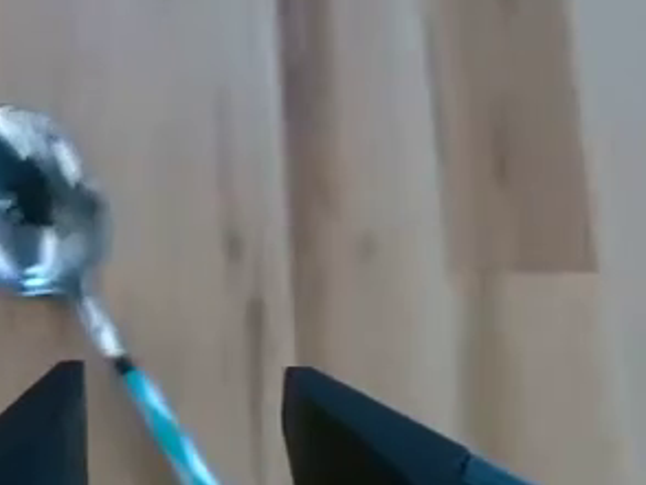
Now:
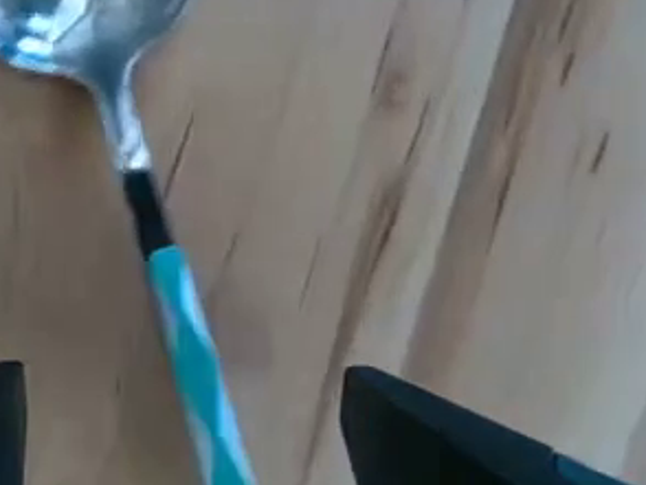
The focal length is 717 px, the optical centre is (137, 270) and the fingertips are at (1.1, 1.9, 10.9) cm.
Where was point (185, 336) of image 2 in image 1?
[156, 418]
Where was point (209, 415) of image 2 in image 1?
[185, 464]
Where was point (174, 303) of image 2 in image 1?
[145, 402]
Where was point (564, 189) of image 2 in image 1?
[356, 273]
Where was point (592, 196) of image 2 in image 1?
[375, 272]
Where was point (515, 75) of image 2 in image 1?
[302, 223]
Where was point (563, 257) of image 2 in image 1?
[370, 313]
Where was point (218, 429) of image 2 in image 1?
[193, 470]
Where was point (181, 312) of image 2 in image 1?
[150, 405]
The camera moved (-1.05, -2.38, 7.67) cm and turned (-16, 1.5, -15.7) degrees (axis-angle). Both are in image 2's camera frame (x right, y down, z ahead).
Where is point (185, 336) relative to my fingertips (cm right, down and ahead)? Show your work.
Same point in image 1: (156, 418)
Lens distortion: small
Without the rotation = (156, 418) rotated by (16, -1.5, 15.7) degrees = (124, 215)
Disparity in y = 215 - 336 = -121 px
Pixels from centre = 215 - 270 = -55 px
Depth = (focal length · move down - pixels from centre · move ahead) / disparity = (717 · (-2.38) - (-55) · 7.67) / (-121) = (-1706.46 - (-421.85)) / (-121) = -1284.61 / (-121) = 10.6 cm
Right of the camera = (x - centre x) · depth / focal length = (185 - 137) · 10.6 / 717 = 0.7 cm
Down from the camera = (y - centre y) · depth / focal length = (336 - 270) · 10.6 / 717 = 1.0 cm
From the fingertips = (right, down, depth) - fingertips = (0.7, 1.0, 10.6) - (1.1, 1.9, 10.9) = (-0.4, -0.9, -0.3) cm
Would closing now pinch that exact spot? yes
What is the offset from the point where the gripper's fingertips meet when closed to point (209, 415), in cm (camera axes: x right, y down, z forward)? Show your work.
Same point in image 1: (185, 464)
Lens distortion: small
Without the rotation = (185, 464) rotated by (16, -1.5, 15.7) degrees = (139, 265)
Disparity in y = 265 - 415 = -150 px
Pixels from centre = 265 - 270 = -5 px
Depth = (focal length · move down - pixels from centre · move ahead) / disparity = (717 · (-2.38) - (-5) · 7.67) / (-150) = (-1706.46 - (-38.35)) / (-150) = -1668.11 / (-150) = 11.1 cm
Right of the camera = (x - centre x) · depth / focal length = (209 - 137) · 11.1 / 717 = 1.1 cm
Down from the camera = (y - centre y) · depth / focal length = (415 - 270) · 11.1 / 717 = 2.2 cm
From the fingertips = (right, down, depth) - fingertips = (1.1, 2.2, 11.1) - (1.1, 1.9, 10.9) = (0.0, 0.3, 0.2) cm
Would closing now pinch that exact spot? yes
